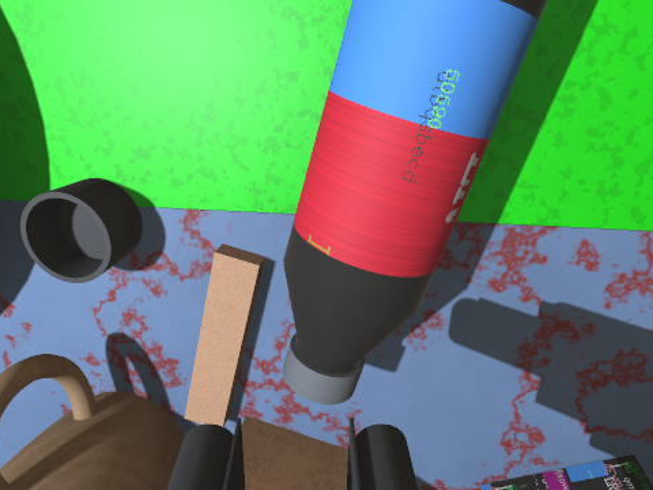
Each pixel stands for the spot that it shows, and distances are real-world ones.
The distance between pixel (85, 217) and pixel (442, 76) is 16 cm.
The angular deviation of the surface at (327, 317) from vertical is 64°.
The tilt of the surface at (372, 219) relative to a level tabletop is 3°.
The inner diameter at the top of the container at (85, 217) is 3 cm.
